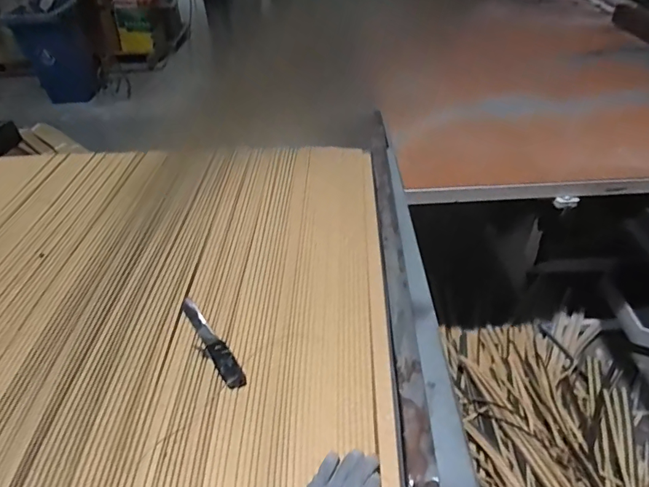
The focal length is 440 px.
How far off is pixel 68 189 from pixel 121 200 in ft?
0.507

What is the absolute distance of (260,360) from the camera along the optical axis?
26.97 inches

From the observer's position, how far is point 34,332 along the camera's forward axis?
0.747m

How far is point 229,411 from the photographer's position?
626 mm

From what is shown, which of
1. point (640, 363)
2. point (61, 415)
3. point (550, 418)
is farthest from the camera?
point (640, 363)

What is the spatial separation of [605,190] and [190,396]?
1.146 meters

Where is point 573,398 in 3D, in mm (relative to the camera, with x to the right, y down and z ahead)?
(864, 540, 1530)

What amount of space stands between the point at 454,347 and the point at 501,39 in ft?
4.978

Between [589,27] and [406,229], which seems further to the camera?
[589,27]

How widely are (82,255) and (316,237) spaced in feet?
1.582

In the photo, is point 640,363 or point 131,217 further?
point 640,363

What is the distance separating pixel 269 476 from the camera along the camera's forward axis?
0.569m

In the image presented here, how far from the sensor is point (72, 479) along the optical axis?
1.848 feet

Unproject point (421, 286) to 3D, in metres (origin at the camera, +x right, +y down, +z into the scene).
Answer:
(0.192, 0.086, 0.871)

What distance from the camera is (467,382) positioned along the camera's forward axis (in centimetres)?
151.9

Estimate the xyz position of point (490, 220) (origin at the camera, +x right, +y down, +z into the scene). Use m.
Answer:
(0.723, -0.100, 1.920)

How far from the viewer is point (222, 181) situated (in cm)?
107.3

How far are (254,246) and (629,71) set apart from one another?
67.14 inches

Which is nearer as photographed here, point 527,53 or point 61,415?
point 61,415

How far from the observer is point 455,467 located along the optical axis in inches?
24.59

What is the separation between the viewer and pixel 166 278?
817mm

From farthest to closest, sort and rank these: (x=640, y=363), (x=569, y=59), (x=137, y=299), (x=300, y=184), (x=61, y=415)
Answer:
(x=569, y=59), (x=640, y=363), (x=300, y=184), (x=137, y=299), (x=61, y=415)

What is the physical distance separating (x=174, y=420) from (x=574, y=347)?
5.155ft
